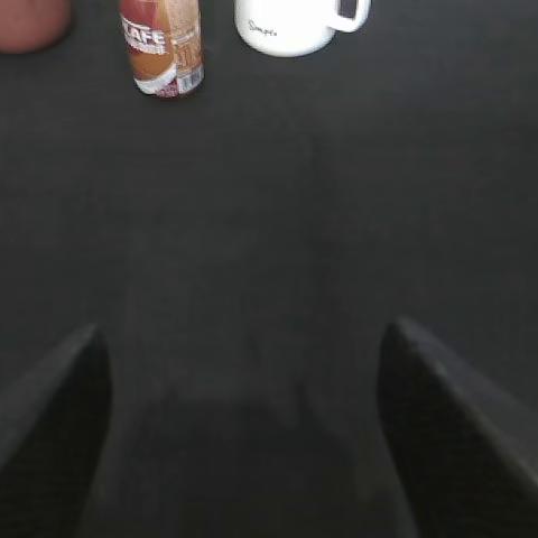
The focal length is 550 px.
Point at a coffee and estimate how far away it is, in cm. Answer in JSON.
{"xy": [161, 47], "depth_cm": 33.0}
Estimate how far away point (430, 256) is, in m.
0.289
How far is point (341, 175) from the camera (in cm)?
32.6
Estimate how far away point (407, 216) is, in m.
0.305
